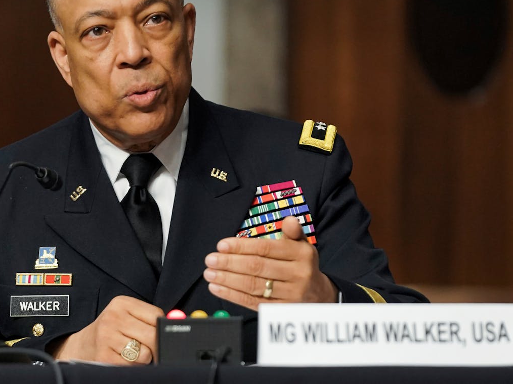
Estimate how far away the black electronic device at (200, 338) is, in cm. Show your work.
Endpoints: (157, 341), (242, 340)
Physical span ≈ 10.2 cm
Span in pixels = √((242 - 157)² + (341 - 340)²) = 85 px
Focal length ≈ 4610 px
Distance from the camera = focal length × physical span / span in pixels = 4610 × 10.2 / 85 = 553.2 cm
